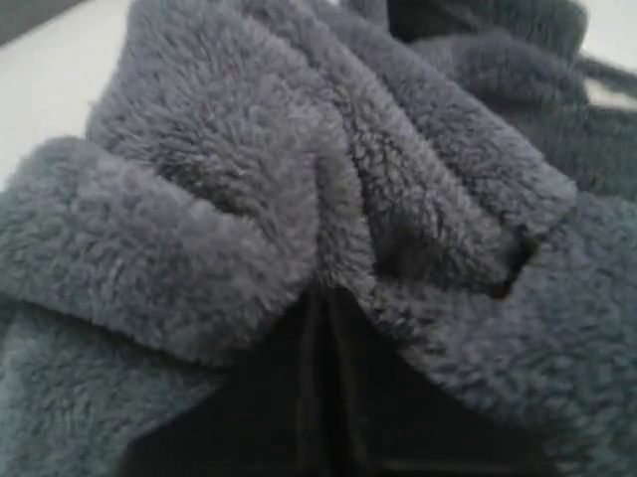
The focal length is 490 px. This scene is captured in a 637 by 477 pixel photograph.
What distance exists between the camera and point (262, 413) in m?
0.064

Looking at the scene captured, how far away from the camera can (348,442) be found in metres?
0.061

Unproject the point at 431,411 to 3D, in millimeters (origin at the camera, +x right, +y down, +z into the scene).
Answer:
(15, 26, 65)

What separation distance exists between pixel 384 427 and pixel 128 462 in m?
0.029

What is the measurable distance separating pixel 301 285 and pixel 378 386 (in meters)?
0.037

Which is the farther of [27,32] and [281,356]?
[27,32]

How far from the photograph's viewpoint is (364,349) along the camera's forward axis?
87mm

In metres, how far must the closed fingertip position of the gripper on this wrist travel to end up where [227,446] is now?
0.066

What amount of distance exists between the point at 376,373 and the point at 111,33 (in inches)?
10.32

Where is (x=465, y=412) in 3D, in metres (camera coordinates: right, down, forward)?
(0.020, 0.026, 0.066)

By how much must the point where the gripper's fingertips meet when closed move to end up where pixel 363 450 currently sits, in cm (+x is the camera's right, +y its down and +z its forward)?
(0.3, -0.6, -6.6)

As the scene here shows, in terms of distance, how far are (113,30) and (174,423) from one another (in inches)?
10.44

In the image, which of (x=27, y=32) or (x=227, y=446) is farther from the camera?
(x=27, y=32)

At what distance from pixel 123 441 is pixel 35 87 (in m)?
0.233

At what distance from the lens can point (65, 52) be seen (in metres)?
0.270

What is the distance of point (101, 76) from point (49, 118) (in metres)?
0.034

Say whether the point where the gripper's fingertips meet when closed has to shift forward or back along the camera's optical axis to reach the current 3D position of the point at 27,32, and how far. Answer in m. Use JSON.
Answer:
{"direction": "forward", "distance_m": 0.163}

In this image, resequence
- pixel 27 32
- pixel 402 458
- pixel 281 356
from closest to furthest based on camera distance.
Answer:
1. pixel 402 458
2. pixel 281 356
3. pixel 27 32

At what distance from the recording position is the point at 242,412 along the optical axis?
0.065m

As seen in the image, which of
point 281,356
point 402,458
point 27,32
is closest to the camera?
point 402,458

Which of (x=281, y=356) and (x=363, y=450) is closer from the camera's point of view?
(x=363, y=450)

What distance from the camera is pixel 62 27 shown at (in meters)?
0.279

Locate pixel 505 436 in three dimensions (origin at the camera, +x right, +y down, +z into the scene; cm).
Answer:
(2.2, 2.6, 5.8)

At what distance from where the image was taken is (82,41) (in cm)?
27.2

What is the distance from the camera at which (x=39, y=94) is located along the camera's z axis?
10.30 inches

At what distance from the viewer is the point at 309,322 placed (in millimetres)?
97
